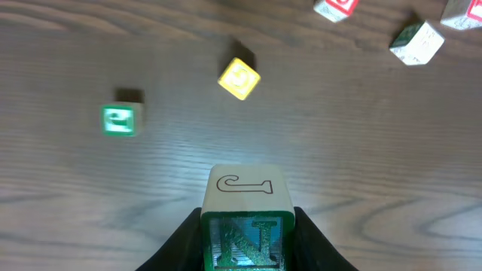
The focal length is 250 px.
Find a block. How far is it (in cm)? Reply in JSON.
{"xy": [248, 210], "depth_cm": 7.5}
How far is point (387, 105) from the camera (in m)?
0.29
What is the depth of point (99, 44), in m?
0.25
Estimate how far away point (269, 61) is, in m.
0.27
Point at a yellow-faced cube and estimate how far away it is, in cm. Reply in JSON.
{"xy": [239, 78], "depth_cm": 23.8}
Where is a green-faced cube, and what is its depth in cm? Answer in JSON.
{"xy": [121, 115], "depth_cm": 23.7}
